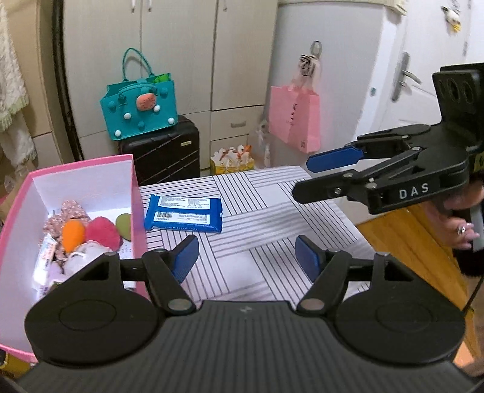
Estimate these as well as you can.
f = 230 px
1. Moving sideways at a steady speed, the pink pompom would exit the picture quickest by heading which way, right or left?
left
2. To swap the blue wipes pack and the pink pompom, which way should someone at the camera slide the pink pompom, right or left?
right
